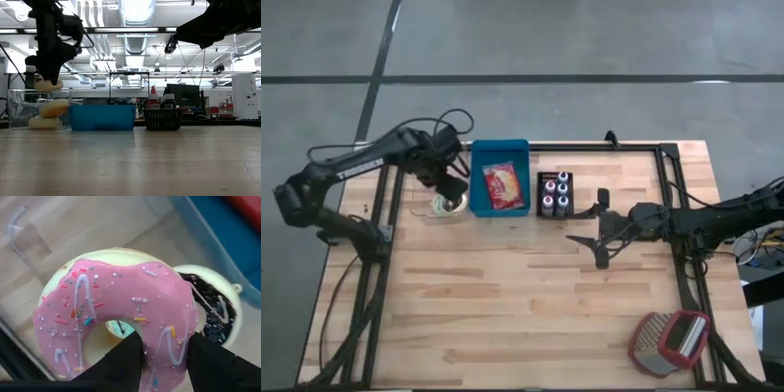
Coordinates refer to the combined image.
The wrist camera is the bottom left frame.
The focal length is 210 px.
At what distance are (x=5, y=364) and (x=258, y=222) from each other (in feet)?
1.042

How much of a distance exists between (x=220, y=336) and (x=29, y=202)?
235mm

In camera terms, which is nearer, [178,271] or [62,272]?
[62,272]

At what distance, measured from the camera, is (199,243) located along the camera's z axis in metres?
0.222

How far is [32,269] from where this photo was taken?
242 mm

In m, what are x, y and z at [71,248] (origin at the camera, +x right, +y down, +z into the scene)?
(-0.065, -0.051, 0.235)

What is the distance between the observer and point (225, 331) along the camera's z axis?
0.488 feet

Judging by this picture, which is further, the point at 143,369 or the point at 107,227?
the point at 107,227

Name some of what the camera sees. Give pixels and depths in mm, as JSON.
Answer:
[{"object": "chocolate-frosted donut", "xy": [218, 310], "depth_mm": 148}]

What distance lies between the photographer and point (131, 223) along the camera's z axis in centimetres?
22.6

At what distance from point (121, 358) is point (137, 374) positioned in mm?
15

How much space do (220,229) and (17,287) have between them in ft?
0.783

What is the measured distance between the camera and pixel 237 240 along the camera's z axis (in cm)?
21.7

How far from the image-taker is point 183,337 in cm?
8.7

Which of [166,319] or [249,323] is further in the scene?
[249,323]

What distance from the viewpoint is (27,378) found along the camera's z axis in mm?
248

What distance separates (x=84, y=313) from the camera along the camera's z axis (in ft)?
0.283

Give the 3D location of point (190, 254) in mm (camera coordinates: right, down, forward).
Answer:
(67, -45, 225)
